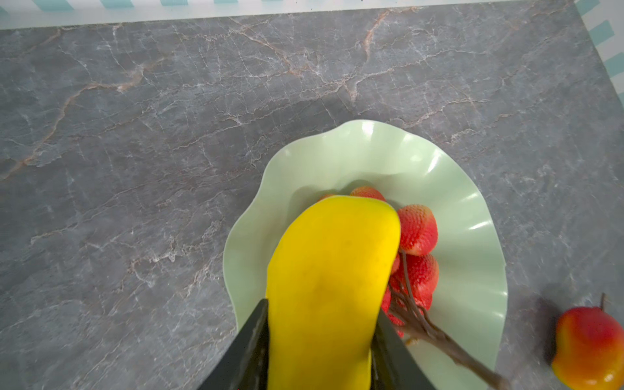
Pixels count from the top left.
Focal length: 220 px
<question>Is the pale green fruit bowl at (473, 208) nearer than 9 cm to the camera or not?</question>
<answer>No</answer>
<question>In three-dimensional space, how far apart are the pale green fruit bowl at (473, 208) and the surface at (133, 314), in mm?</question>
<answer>My estimate is 311 mm.</answer>
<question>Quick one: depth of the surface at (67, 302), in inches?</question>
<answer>About 7.0 in from the camera.</answer>
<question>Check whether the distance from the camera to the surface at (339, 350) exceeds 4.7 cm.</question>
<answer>Yes</answer>
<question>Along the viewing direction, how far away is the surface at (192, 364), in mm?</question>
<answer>The camera is 186 mm from the surface at (192, 364).</answer>
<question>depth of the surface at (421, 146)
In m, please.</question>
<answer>0.198 m from the camera.</answer>
